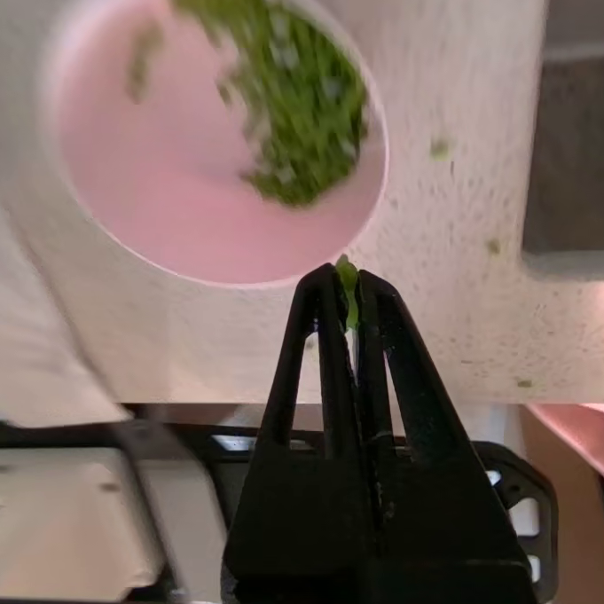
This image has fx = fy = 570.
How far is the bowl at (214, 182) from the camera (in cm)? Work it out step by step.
Physical span ~ 9.7 cm
Opposite edges: (214, 47), (214, 284)
Apparent span = 284 - 47 = 237 px
Distance from the camera = focal length * physical span / apparent span = 570 * 9.7 / 237 = 23.3 cm
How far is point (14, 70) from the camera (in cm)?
22.9
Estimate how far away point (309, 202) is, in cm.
24.1
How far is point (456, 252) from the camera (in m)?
0.265
